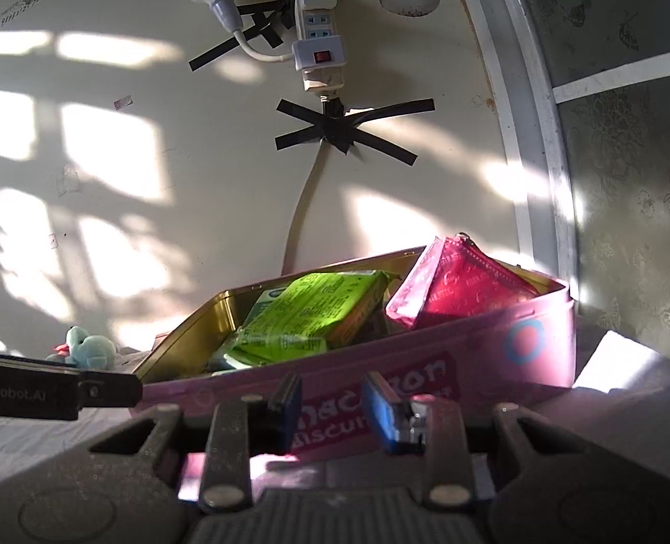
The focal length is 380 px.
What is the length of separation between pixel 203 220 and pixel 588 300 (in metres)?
0.581

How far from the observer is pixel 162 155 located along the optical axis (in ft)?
1.676

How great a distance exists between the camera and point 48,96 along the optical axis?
1.538ft

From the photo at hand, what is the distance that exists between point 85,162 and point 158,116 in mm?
145

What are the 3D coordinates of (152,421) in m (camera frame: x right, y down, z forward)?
(-0.044, 0.035, 0.079)

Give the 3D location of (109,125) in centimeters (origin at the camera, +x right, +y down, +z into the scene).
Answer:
(-35.1, -23.3, 49.3)

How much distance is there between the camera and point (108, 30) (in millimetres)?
457

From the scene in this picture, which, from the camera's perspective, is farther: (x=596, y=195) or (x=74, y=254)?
(x=74, y=254)

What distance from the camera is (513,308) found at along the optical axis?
20.6 centimetres

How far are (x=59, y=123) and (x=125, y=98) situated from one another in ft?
0.441

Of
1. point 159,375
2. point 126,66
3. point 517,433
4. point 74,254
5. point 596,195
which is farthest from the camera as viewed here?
point 74,254

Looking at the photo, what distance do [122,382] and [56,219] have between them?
1.706 feet

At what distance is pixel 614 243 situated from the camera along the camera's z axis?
0.397m

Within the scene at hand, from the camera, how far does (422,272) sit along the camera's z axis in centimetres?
24.9

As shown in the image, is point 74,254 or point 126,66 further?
point 74,254

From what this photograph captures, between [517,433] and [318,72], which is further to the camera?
[318,72]

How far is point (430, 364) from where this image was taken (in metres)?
0.206

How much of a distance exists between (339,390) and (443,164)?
17.02 inches

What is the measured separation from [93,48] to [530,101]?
69.5cm

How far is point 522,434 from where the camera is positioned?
0.232 feet

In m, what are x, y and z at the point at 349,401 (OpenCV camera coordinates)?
(0.008, 0.073, 0.208)

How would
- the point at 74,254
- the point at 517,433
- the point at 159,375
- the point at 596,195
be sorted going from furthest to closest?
the point at 74,254 → the point at 596,195 → the point at 159,375 → the point at 517,433

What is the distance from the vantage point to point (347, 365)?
203mm
